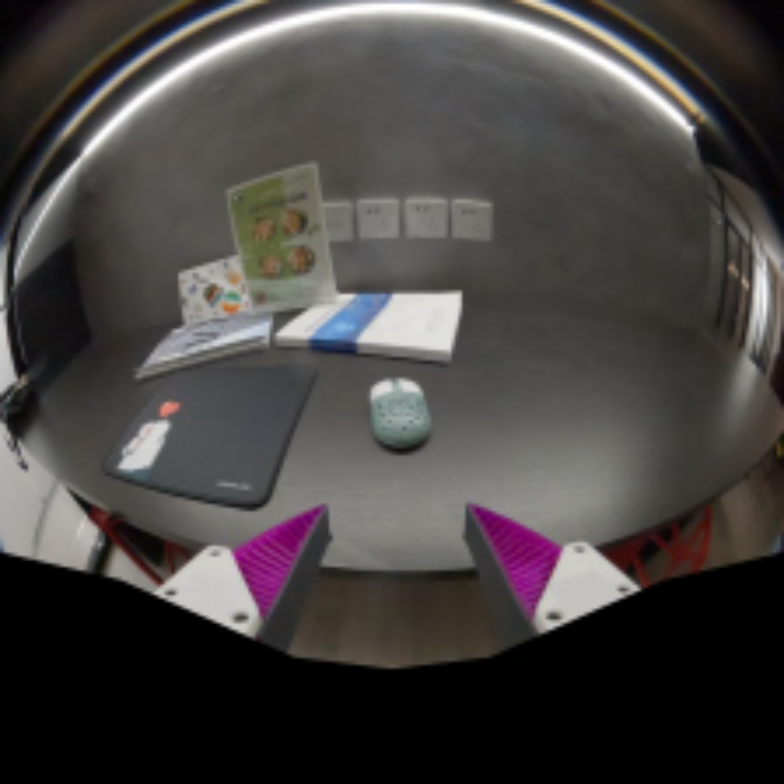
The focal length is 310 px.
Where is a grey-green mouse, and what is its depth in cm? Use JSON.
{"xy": [400, 414], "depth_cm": 31.0}
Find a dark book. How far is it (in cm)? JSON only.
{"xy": [201, 344], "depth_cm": 52.3}
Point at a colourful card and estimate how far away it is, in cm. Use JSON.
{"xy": [281, 236], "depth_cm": 54.4}
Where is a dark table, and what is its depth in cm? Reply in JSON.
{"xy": [526, 439], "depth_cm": 31.0}
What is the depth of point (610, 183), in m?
0.47
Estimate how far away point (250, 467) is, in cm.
28.2
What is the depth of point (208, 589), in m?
0.07
